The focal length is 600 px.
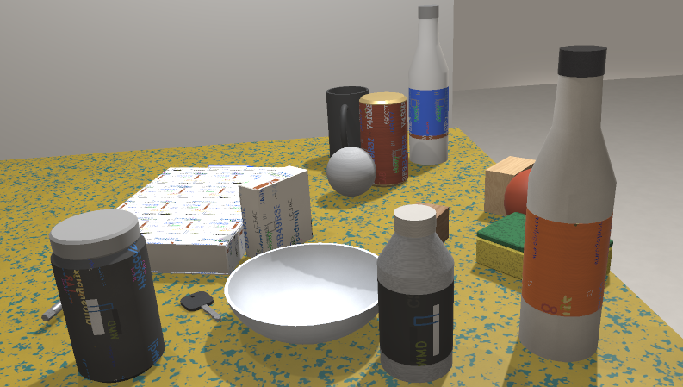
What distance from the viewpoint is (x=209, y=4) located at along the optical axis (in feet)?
3.600

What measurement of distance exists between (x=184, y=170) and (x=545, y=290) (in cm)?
55.9

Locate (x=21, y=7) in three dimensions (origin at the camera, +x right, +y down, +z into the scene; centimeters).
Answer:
(-57.0, -33.1, 107.3)

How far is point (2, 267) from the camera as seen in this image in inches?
26.27

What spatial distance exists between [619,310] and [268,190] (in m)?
0.349

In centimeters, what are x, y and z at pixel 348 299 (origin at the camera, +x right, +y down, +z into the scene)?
(0.6, 9.7, 55.5)

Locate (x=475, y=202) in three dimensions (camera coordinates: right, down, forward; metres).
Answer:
(0.171, 0.012, 0.772)

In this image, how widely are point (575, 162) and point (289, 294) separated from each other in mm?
284

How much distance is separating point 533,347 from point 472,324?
0.059 metres

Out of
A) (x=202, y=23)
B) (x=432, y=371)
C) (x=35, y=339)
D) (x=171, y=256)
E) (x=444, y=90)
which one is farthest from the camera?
(x=202, y=23)

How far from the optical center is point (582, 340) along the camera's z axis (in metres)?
0.456

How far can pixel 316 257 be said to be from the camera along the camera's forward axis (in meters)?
0.586

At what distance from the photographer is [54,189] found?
2.990 feet

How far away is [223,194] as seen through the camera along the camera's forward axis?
75.1 centimetres

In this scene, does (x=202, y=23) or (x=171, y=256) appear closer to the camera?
(x=171, y=256)

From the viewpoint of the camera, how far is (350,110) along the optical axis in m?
0.931

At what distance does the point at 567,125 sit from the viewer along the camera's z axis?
1.363 feet

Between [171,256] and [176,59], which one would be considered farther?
[176,59]

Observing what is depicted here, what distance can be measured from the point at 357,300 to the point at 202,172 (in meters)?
0.377

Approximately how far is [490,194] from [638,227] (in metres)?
2.037

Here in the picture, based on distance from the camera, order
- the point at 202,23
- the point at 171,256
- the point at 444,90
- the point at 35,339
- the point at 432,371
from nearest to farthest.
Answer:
the point at 432,371
the point at 35,339
the point at 171,256
the point at 444,90
the point at 202,23

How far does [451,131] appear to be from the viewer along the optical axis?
1099mm
